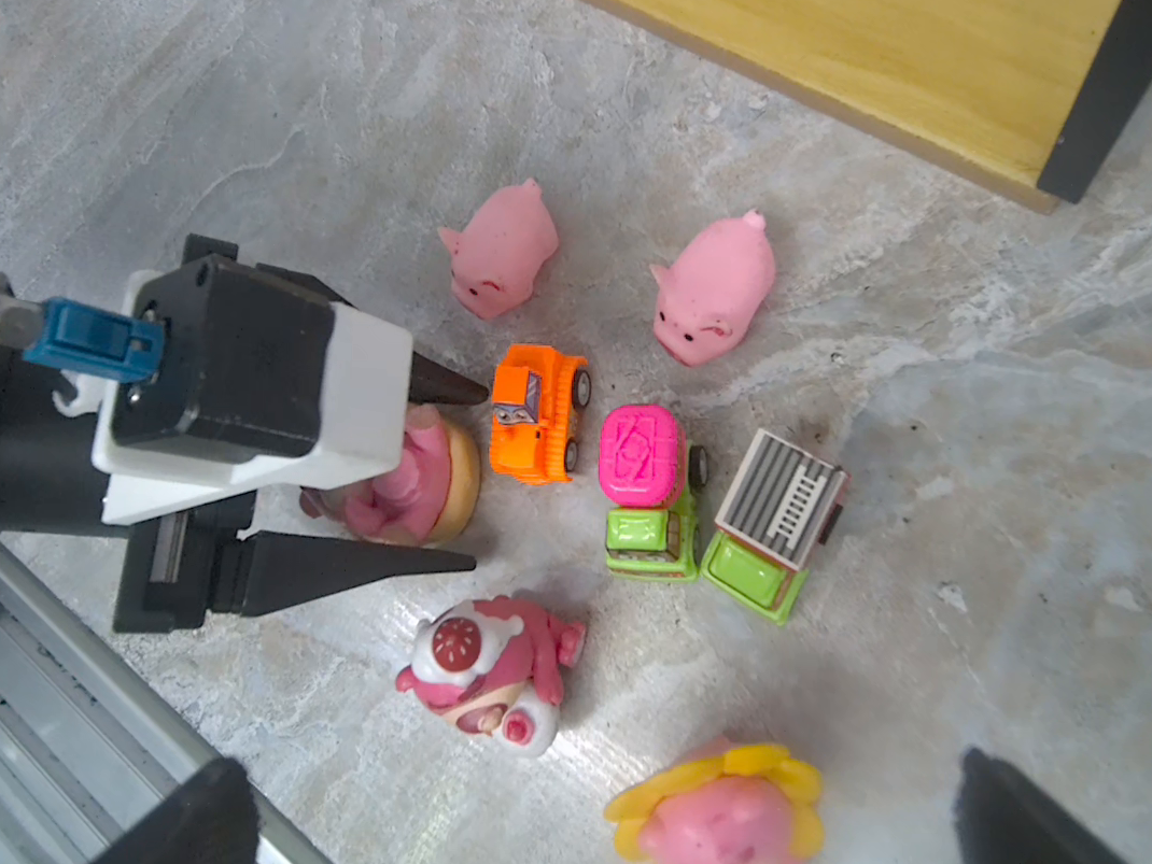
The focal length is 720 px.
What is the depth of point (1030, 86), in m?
0.220
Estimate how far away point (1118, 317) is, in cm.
21.2
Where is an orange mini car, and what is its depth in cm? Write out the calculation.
Location: (544, 379)
Opposite edges: (492, 404), (575, 423)
Span in pixels = √((575 - 492)² + (423 - 404)²) = 85 px
Physical span ≈ 2.9 cm
Depth = focal length × physical span / span in pixels = 720 × 2.9 / 85 = 24.6 cm
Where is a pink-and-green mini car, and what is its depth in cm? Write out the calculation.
Location: (651, 464)
Opposite edges: (648, 579), (657, 406)
Span in pixels = √((657 - 648)² + (579 - 406)²) = 173 px
Physical span ≈ 5.2 cm
Depth = focal length × physical span / span in pixels = 720 × 5.2 / 173 = 21.6 cm
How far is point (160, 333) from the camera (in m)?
0.131
